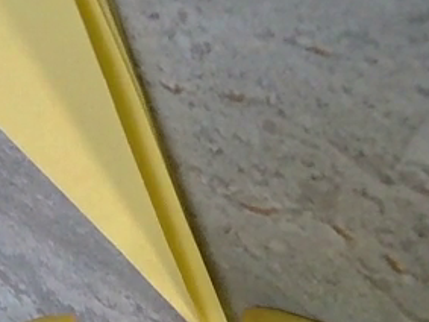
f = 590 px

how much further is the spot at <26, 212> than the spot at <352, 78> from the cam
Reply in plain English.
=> About 2.4 in further away.
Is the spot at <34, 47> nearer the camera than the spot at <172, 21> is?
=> No
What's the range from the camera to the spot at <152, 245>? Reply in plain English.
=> 4.0 in from the camera.
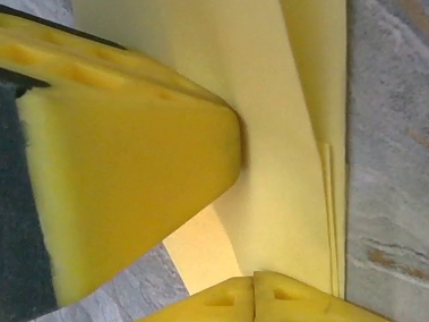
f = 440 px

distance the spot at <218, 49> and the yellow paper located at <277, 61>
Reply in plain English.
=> Estimated: 0.6 in.
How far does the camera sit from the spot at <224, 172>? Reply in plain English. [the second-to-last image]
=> About 3.4 in.
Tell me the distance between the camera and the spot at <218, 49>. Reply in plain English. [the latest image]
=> I'd say 3.3 in.
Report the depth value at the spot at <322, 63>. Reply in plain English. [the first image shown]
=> The camera is 2.7 in from the spot at <322, 63>.
